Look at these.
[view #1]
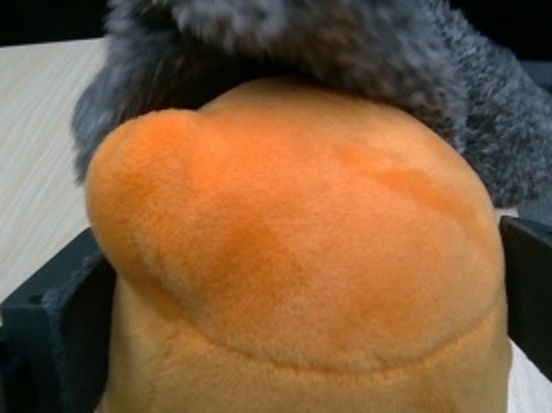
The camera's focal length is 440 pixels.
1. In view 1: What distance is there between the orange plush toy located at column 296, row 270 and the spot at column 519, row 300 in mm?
Close to 48 mm.
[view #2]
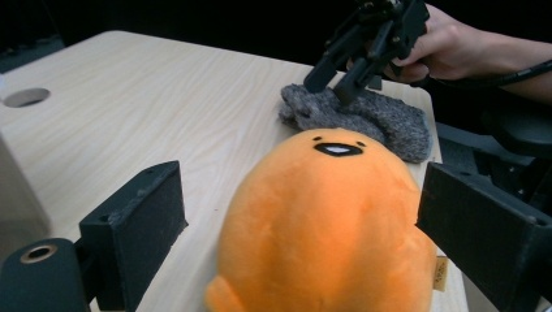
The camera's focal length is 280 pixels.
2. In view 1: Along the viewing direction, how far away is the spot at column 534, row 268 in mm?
Roughly 77 mm from the viewpoint.
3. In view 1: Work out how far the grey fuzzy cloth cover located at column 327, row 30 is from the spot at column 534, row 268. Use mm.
Close to 58 mm.
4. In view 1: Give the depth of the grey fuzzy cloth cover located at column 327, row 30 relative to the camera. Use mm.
Approximately 82 mm.
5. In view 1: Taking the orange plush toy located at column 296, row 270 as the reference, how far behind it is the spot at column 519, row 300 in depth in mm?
20 mm behind.
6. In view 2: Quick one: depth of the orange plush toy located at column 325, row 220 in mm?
Roughly 133 mm from the viewpoint.
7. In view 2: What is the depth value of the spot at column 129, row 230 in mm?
66 mm from the camera.
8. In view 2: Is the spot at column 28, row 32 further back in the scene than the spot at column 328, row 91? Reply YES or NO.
YES
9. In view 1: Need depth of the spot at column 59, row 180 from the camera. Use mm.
303 mm, roughly.
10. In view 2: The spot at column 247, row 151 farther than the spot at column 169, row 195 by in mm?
That's about 224 mm.
